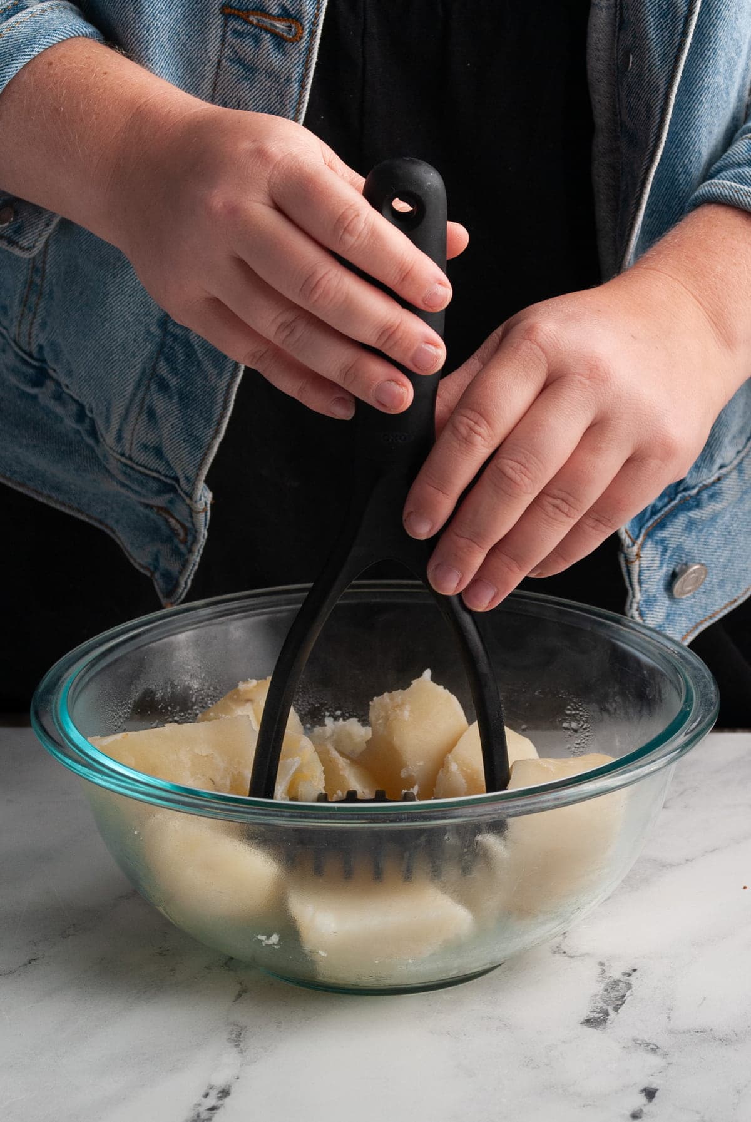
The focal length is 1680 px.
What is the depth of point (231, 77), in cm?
82.6
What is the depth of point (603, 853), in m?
0.65
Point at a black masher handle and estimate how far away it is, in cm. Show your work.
Pixel: (429, 237)
Endpoints: (405, 493), (415, 159)
Apparent size = sqrt((415 - 405)^2 + (493 - 159)^2) = 334 px
True size ≈ 12.6 cm
Distance from the camera = focal length * true size / apparent size = 1680 * 12.6 / 334 = 63.4 cm
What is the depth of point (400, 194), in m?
0.62
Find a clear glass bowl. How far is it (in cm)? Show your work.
Pixel: (370, 851)
Endpoints: (49, 751), (667, 779)
Apparent size = sqrt((667 - 49)^2 + (779 - 751)^2) = 619 px
True size ≈ 23.7 cm
Distance from the camera = focal length * true size / apparent size = 1680 * 23.7 / 619 = 64.3 cm
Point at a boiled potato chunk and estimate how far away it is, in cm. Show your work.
Pixel: (216, 756)
Endpoints: (90, 738), (321, 770)
Apparent size = sqrt((321 - 90)^2 + (770 - 738)^2) = 233 px
True size ≈ 9.8 cm
Distance from the camera = focal length * true size / apparent size = 1680 * 9.8 / 233 = 70.7 cm
